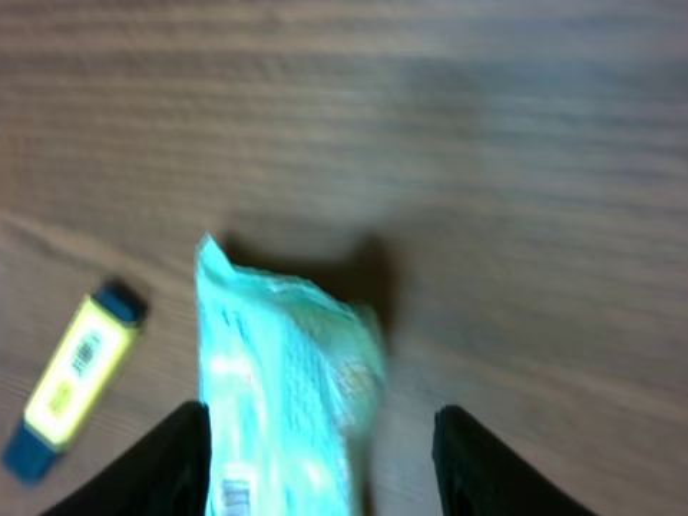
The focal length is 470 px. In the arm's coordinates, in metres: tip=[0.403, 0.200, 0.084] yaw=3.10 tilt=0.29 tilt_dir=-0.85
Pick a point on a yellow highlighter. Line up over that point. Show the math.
Yellow highlighter: pixel (109, 317)
Spot straight below the gripper: (367, 317)
Error right in the picture ~ -0.112 m
Error up in the picture ~ -0.015 m
Picture right, in the arm's axes = (cos(yaw), sin(yaw)) = (cos(3.10), sin(3.10)) = (-0.999, 0.042)
Picture up, in the arm's axes = (-sin(yaw), cos(yaw)) = (-0.042, -0.999)
Move = error right * picture right + error up * picture up = -0.112 * (-0.999, 0.042) + (-0.015) * (-0.042, -0.999) = (0.113, 0.010) m
New position = tip + move = (0.403, 0.200) + (0.113, 0.010) = (0.516, 0.210) m
Distance to move = sqrt(0.113**2 + 0.010**2) = 0.113 m
Lined up before the move (within 0.02 m)? 0.113 >= 0.02, so no
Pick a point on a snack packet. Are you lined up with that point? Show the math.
Snack packet: pixel (291, 343)
Spot straight below the gripper: (367, 317)
Error right in the picture ~ -0.024 m
Error up in the picture ~ -0.008 m
Picture right, in the arm's axes = (cos(yaw), sin(yaw)) = (cos(3.10), sin(3.10)) = (-0.999, 0.042)
Picture up, in the arm's axes = (-sin(yaw), cos(yaw)) = (-0.042, -0.999)
Move = error right * picture right + error up * picture up = -0.024 * (-0.999, 0.042) + (-0.008) * (-0.042, -0.999) = (0.024, 0.007) m
New position = tip + move = (0.403, 0.200) + (0.024, 0.007) = (0.427, 0.207) m
Distance to move = sqrt(0.024**2 + 0.007**2) = 0.025 m
Lined up (within 0.02 m)? 0.025 >= 0.02, so no
